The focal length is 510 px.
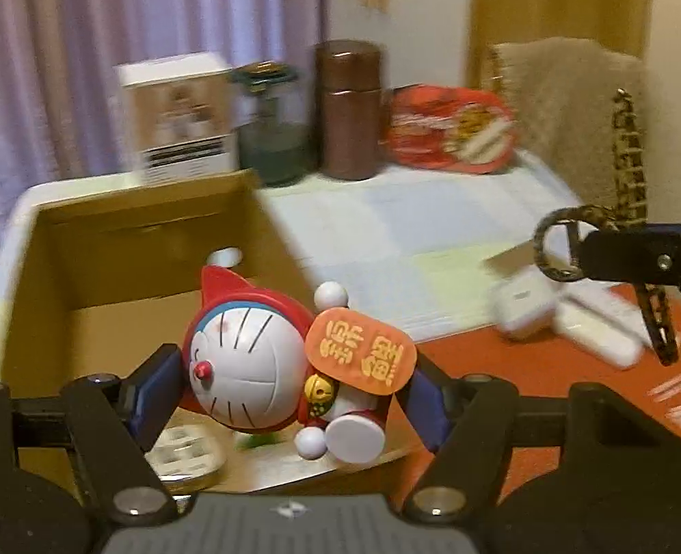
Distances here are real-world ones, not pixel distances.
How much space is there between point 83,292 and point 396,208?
1.348ft

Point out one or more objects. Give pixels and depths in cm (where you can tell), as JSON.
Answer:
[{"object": "clip", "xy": [629, 179]}, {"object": "orange board", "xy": [646, 398]}, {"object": "white case", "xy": [530, 306], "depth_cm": 46.3}, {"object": "round tin", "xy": [183, 456], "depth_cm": 34.0}, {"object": "open cardboard box", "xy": [139, 261], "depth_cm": 47.8}]

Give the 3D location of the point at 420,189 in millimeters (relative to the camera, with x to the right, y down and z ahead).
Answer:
(117, -125, 728)

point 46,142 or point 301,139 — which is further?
point 46,142

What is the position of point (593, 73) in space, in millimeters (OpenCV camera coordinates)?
(499, -376, 842)

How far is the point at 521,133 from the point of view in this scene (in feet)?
2.789

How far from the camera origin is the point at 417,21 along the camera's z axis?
0.928m

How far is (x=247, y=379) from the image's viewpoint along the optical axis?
0.131m

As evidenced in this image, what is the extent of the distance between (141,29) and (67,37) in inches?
9.08

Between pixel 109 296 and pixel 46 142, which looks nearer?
pixel 109 296

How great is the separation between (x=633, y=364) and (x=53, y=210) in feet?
1.898

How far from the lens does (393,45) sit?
41.34 inches

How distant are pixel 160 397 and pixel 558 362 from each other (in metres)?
0.428

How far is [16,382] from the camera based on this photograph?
279 millimetres

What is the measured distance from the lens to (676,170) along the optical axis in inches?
36.78

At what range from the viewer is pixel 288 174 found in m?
0.714

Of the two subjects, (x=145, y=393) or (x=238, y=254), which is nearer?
(x=145, y=393)

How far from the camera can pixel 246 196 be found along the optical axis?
478 millimetres
